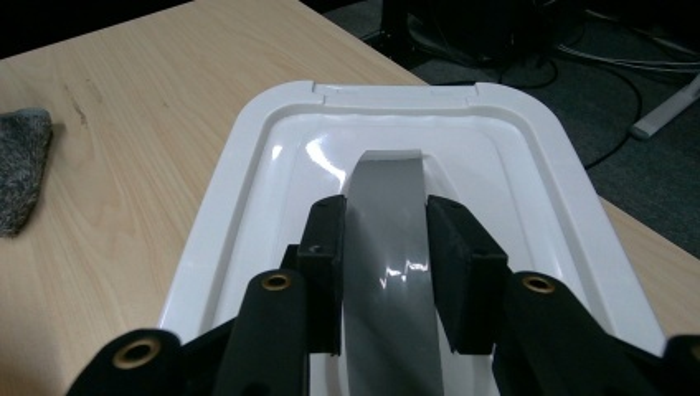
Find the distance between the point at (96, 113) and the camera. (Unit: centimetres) around 39.9 centimetres
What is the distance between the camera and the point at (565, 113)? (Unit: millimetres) around 1436 millimetres
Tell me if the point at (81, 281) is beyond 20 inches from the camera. no
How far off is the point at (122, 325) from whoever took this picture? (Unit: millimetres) around 255 millimetres
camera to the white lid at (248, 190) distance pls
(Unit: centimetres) around 16.3 centimetres
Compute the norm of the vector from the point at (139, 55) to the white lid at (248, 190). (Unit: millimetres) around 426 millimetres
